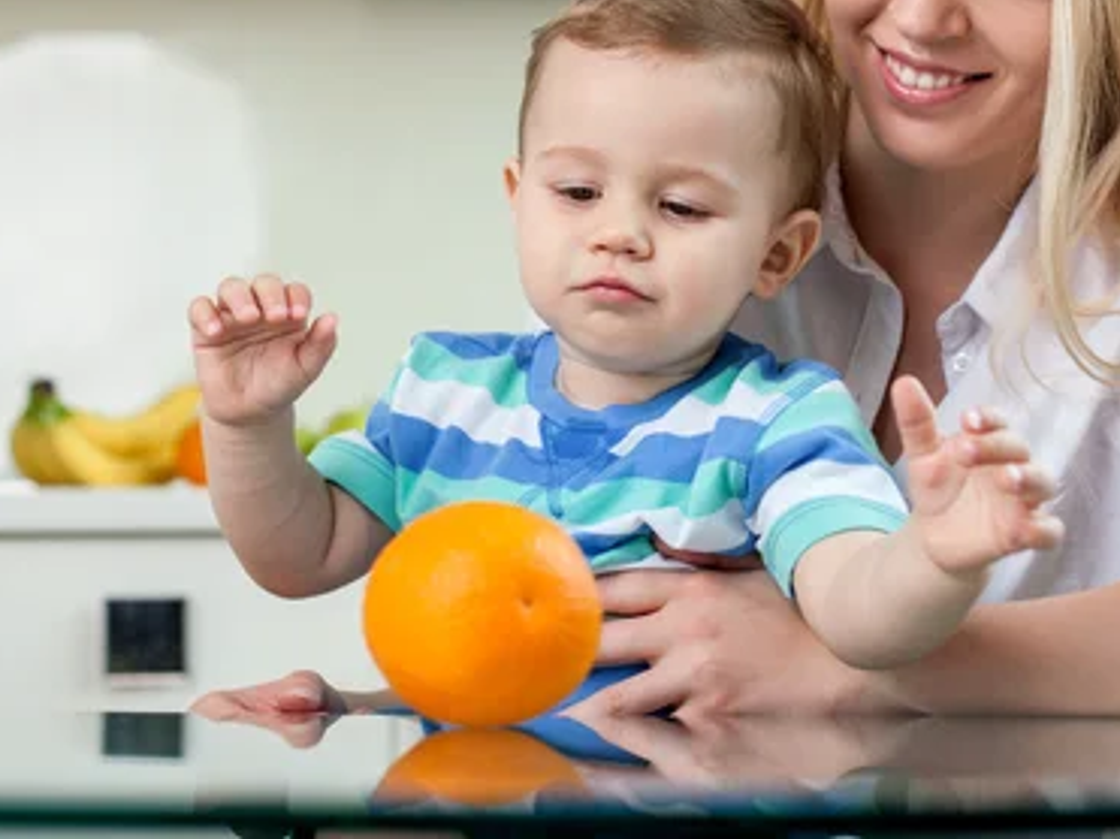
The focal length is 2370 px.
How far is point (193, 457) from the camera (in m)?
2.817
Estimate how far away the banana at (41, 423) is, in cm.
289.5
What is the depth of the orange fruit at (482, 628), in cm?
75.9
